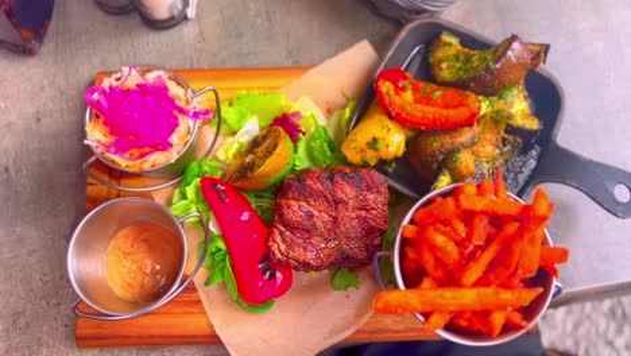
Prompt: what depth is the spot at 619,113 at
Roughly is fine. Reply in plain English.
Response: It's about 558 mm away.

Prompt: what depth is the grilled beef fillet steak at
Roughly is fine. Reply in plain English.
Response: It's about 453 mm away.

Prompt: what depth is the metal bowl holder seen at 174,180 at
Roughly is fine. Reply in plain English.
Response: It's about 490 mm away.

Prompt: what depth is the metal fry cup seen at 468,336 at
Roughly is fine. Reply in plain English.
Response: It's about 401 mm away.

